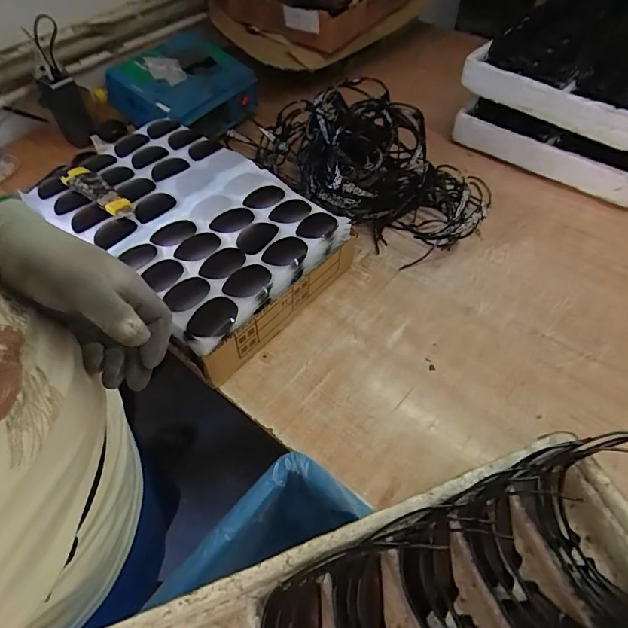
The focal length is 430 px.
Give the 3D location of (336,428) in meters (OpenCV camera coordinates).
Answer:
(0.028, 0.140, 0.529)

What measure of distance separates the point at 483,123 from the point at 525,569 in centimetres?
76.3

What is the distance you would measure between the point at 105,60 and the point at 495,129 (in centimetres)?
85.5

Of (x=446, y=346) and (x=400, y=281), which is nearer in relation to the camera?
(x=446, y=346)

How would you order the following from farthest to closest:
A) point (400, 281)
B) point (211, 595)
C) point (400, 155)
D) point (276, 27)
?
point (276, 27) > point (400, 155) > point (400, 281) > point (211, 595)

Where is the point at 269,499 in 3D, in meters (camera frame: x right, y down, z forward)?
(-0.050, 0.206, 0.477)

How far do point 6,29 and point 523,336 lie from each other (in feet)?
3.40

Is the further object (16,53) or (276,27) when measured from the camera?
(276,27)

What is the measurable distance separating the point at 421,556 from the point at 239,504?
0.19 m

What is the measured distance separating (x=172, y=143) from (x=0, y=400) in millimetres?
556

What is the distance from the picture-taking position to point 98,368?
1.180 feet

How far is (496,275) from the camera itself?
2.258 ft

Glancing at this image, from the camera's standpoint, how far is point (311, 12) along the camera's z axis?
89.1 centimetres

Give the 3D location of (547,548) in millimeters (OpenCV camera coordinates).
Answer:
(221, 222, 406)

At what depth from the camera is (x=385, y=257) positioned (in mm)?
706

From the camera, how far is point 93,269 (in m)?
0.31

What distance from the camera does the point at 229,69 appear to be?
0.85 m

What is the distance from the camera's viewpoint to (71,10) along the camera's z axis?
859 millimetres

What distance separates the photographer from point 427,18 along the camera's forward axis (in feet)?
4.27

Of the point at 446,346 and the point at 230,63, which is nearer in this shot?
the point at 446,346

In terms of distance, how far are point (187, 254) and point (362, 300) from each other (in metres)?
0.26

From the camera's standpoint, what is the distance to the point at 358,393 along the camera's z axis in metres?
0.56

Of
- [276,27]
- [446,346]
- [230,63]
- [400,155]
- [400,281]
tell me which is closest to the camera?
[446,346]
